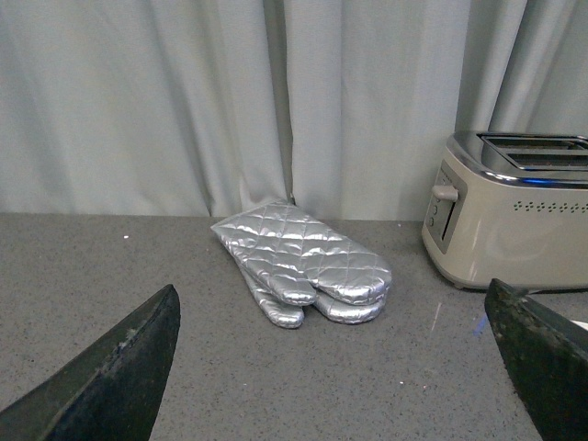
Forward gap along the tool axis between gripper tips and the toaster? about 0.311 m
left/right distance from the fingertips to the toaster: right 0.252 m
